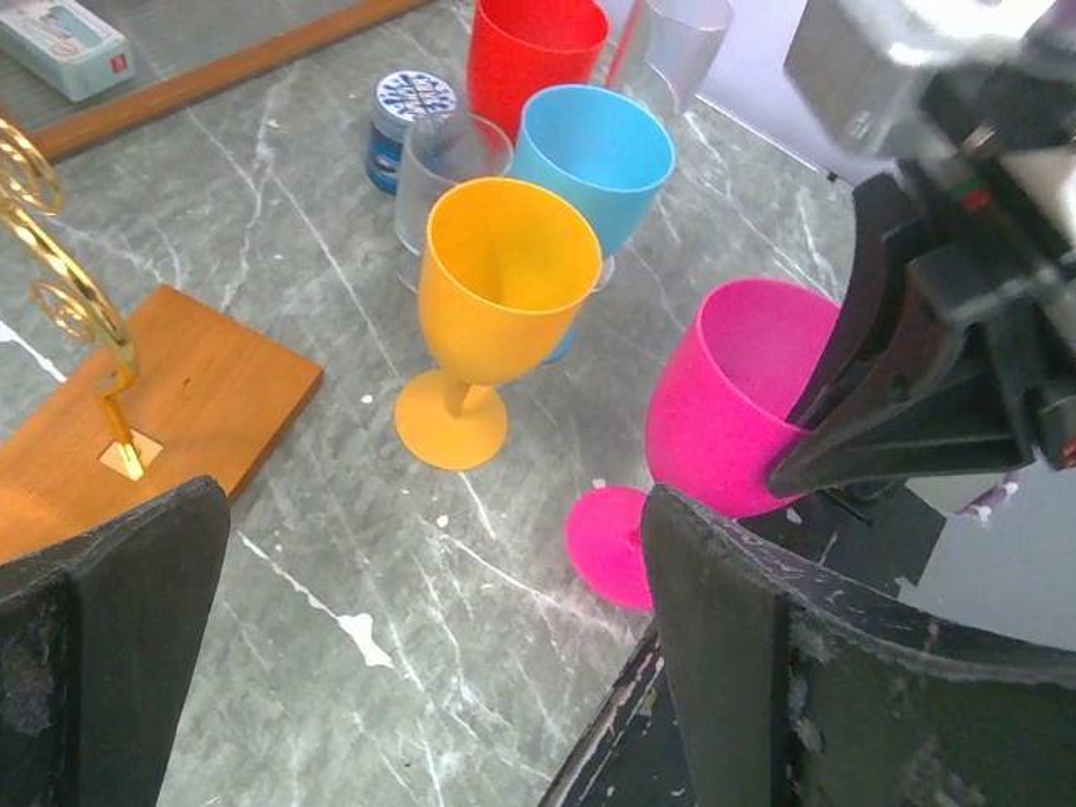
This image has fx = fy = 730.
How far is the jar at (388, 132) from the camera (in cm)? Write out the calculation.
Actual size ≈ 8.2 cm
Edges: (365, 165), (431, 74)
Size in the image = √((431 − 365)² + (165 − 74)²) = 112 px
Depth = focal length × actual size / size in the image = 730 × 8.2 / 112 = 53.4 cm
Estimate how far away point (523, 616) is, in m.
0.41
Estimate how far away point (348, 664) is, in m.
0.39
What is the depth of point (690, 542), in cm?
11.8
